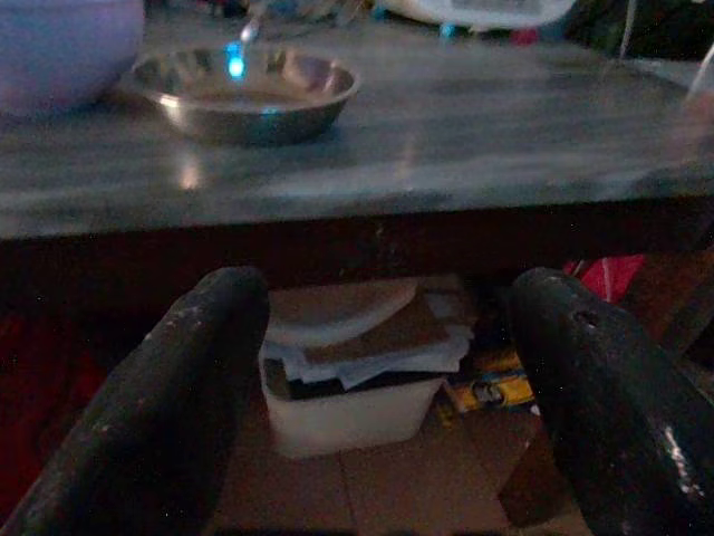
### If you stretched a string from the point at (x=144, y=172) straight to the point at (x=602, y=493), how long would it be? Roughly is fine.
~24 centimetres

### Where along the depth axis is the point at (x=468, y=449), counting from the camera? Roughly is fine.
~88 centimetres

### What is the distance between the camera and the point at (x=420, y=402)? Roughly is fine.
~79 centimetres

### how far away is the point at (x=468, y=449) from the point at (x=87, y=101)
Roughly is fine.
~85 centimetres

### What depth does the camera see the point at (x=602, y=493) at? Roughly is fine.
~7 centimetres

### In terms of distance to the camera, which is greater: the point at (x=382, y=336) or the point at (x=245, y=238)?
the point at (x=382, y=336)

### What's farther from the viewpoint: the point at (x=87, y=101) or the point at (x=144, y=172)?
the point at (x=87, y=101)

